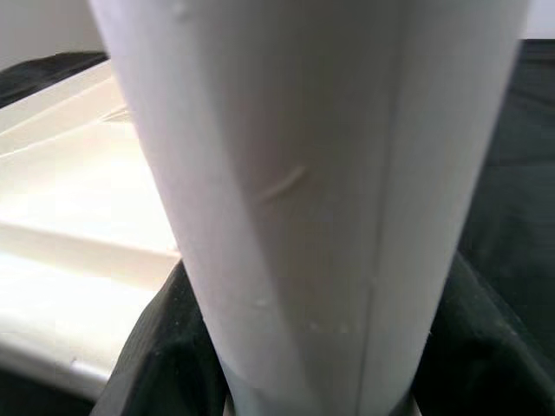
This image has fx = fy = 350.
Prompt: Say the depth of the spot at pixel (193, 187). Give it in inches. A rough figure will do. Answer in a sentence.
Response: The spot at pixel (193, 187) has a depth from the camera of 2 in.

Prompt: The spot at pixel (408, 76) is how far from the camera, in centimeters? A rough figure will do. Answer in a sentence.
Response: The range from the camera to the spot at pixel (408, 76) is 4 cm.

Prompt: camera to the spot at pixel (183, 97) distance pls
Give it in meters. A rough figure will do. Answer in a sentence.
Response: The z-distance from the camera to the spot at pixel (183, 97) is 0.05 m.

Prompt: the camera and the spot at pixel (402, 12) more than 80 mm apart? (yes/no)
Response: No

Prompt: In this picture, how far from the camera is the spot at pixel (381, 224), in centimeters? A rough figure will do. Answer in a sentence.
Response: The spot at pixel (381, 224) sits 5 cm from the camera.

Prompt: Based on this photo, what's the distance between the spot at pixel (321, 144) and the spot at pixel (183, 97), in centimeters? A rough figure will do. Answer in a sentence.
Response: The vector from the spot at pixel (321, 144) to the spot at pixel (183, 97) has a length of 2 cm.

